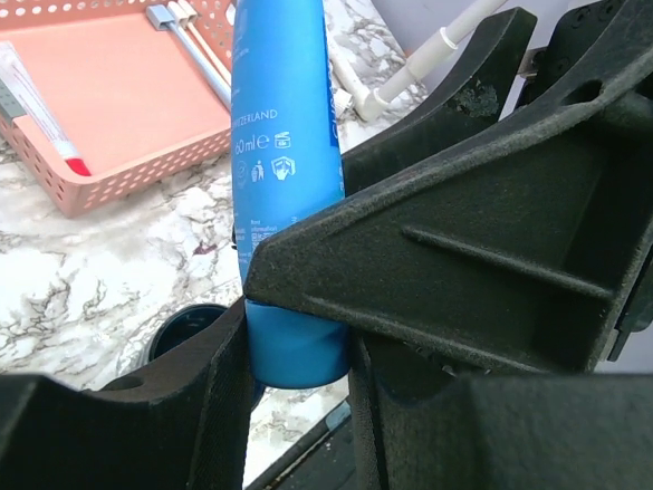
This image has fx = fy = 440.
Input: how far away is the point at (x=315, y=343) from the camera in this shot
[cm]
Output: About 11 cm.
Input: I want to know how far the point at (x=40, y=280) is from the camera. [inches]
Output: About 14 in.
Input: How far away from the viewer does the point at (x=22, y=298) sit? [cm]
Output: About 33 cm.
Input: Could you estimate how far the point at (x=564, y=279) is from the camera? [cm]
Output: About 10 cm.
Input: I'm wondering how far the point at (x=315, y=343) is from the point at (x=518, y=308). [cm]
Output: About 5 cm.
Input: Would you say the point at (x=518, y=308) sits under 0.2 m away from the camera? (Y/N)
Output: Y.
